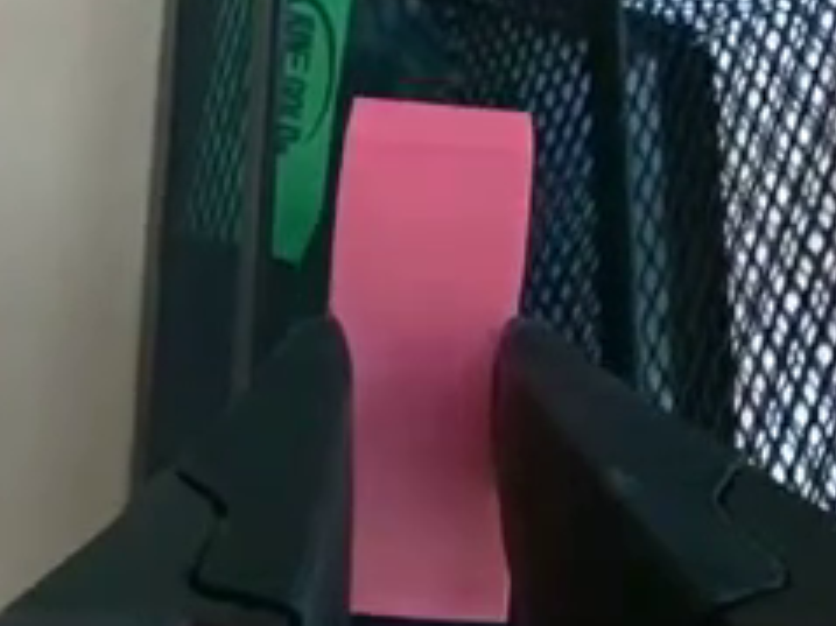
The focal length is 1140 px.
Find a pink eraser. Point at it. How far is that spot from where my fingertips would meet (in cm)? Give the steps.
Where the fingertips would meet: at (451, 369), depth ≈ 10.9 cm
Pink eraser: at (431, 197), depth ≈ 10.6 cm
Forward = object depth − fingertip depth = 10.6 − 10.9 = -0.3 cm
Right of the fingertips ≈ -0.2 cm
Down from the fingertips ≈ -1.6 cm
Straight-line distance = √(forward² + right² + down²) = √((-0.3)² + (-0.2)² + (-1.6)²) = 1.6 cm
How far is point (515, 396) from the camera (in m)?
0.10
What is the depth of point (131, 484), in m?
0.15
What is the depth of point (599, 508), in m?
0.08
